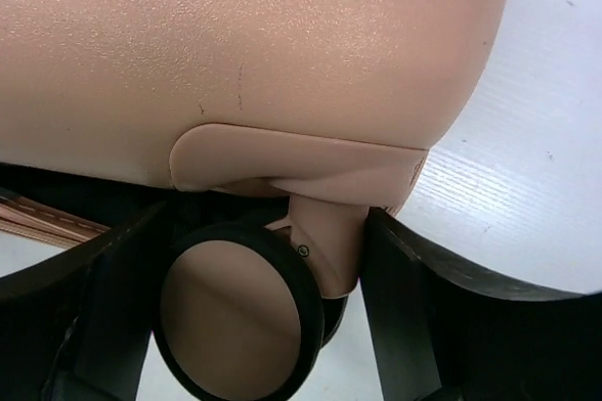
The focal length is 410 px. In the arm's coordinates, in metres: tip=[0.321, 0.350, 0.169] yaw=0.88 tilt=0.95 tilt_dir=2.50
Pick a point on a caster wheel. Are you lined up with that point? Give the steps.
Caster wheel: at (239, 328)
Spot straight below the gripper: (262, 210)
Error right in the image ≈ -0.005 m
Error up in the image ≈ -0.034 m
Image right, in the arm's axes = (cos(yaw), sin(yaw)) = (cos(0.88), sin(0.88)) = (0.637, 0.771)
Image up, in the arm's axes = (-sin(yaw), cos(yaw)) = (-0.771, 0.637)
Move = error right * image right + error up * image up = -0.005 * (0.637, 0.771) + (-0.034) * (-0.771, 0.637) = (0.023, -0.026) m
Target = tip + move = (0.321, 0.350) + (0.023, -0.026) = (0.344, 0.324) m
Distance to move = sqrt(0.023^2 + (-0.026)^2) = 0.035 m
Lined up (within 0.02 m)? 0.035 >= 0.02, so no
